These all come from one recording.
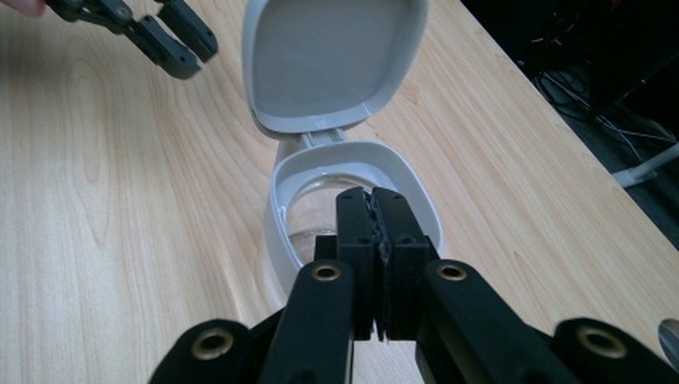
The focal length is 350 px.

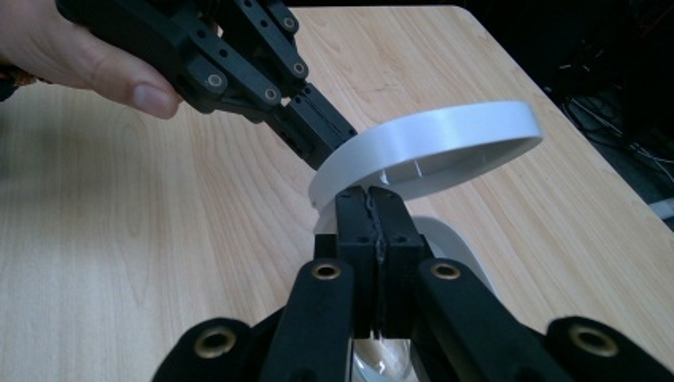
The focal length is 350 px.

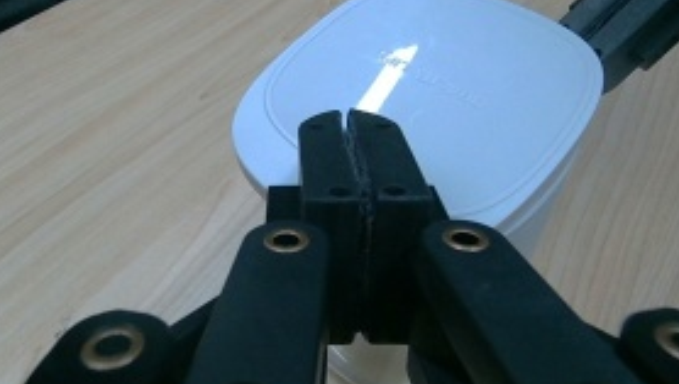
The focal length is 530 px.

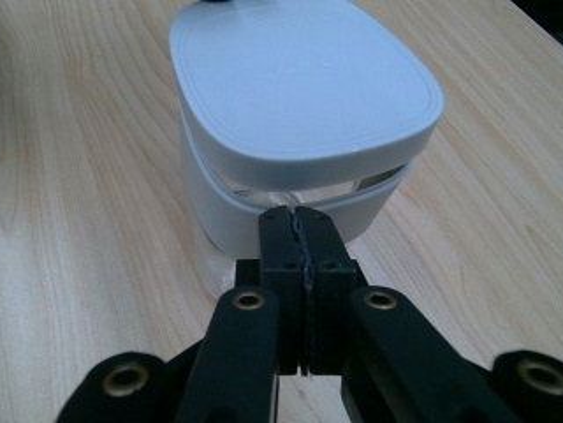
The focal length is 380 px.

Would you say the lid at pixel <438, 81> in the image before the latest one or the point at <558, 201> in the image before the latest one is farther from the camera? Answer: point at <558, 201> in the image before the latest one
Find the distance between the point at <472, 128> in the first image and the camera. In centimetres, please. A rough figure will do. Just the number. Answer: 37
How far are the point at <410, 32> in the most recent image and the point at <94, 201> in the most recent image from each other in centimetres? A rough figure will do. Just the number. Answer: 30
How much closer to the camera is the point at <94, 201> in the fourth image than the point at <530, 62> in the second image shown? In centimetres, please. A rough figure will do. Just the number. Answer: 122
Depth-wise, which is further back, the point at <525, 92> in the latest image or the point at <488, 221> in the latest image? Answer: point at <525, 92> in the latest image
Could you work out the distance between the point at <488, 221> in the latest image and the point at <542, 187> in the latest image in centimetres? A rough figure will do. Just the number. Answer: 6
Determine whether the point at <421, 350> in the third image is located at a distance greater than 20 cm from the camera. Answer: No.
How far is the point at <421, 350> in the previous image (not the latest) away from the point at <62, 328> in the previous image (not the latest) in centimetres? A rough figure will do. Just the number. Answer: 19
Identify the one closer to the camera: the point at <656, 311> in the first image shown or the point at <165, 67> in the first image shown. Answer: point at <165, 67> in the first image shown
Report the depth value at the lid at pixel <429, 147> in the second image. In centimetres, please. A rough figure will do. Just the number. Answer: 9
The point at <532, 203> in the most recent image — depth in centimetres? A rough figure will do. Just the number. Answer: 27
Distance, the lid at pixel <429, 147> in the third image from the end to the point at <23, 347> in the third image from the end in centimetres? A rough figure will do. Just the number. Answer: 25
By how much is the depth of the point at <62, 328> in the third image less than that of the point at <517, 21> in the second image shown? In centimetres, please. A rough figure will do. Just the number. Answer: 116
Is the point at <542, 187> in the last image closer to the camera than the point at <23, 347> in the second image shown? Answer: No.
